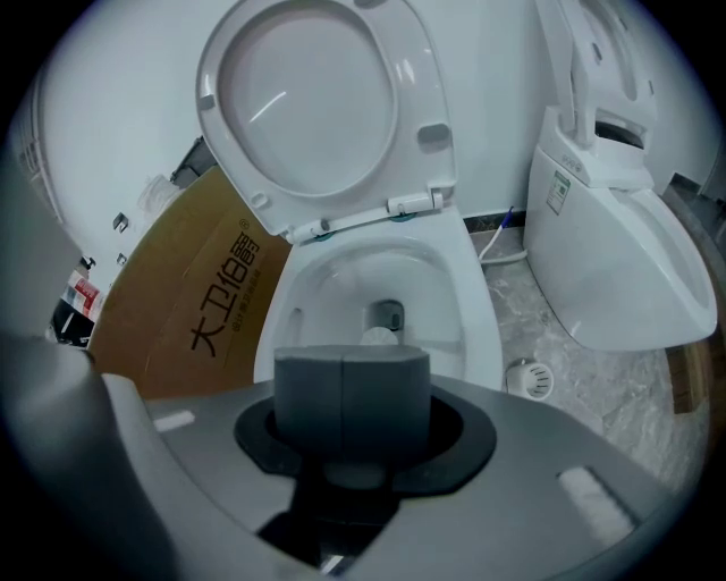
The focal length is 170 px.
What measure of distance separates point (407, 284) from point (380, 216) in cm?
14.8

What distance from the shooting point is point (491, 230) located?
2.054 ft

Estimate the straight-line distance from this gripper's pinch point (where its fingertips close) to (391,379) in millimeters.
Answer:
54

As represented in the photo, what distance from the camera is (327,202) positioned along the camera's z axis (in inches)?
10.54

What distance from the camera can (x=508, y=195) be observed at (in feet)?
1.597

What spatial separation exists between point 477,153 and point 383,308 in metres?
0.571

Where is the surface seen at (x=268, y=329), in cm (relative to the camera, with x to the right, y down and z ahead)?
(-17.0, 7.4, 27.1)

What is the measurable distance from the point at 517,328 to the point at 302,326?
0.618 m

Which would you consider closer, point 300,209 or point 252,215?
point 300,209

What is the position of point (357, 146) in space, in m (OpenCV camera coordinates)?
(-0.010, -0.194, 0.197)

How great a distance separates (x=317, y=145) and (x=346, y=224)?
0.465 feet

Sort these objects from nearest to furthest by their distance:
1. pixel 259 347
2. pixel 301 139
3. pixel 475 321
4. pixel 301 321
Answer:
pixel 475 321
pixel 301 139
pixel 259 347
pixel 301 321

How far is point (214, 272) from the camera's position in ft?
1.113

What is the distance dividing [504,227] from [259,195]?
34.02 inches

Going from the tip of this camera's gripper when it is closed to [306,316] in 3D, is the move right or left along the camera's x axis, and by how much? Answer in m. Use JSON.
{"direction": "left", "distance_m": 0.113}

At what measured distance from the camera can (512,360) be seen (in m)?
0.391

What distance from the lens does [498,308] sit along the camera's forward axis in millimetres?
482

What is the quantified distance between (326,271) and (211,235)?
0.318 meters

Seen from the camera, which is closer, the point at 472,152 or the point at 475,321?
the point at 475,321

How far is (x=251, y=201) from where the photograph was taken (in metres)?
0.262

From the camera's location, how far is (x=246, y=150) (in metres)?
0.193

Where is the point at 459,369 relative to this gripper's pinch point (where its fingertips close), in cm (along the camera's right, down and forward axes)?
(11.1, 3.7, 5.7)

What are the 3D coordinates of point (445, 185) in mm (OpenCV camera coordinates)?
(115, -146, 211)

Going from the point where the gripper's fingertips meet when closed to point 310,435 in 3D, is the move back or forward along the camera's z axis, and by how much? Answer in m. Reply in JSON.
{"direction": "back", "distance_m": 0.051}

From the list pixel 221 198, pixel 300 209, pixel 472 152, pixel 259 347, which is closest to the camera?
pixel 259 347

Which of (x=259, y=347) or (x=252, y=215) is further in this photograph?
(x=252, y=215)

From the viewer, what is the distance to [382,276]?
1.204 ft
